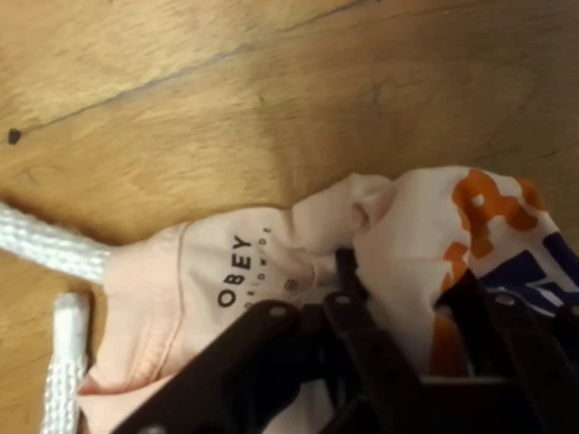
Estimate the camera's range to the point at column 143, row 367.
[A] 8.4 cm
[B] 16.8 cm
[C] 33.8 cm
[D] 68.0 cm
[B]

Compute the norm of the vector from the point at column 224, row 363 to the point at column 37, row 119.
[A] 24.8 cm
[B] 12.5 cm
[B]

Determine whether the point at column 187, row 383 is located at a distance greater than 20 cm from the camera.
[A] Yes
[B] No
[B]

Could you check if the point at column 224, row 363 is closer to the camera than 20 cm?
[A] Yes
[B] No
[A]

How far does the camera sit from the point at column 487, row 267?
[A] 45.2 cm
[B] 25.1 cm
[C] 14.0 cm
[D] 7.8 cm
[C]

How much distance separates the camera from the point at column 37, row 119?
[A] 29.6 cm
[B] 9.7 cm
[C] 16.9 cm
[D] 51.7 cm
[C]

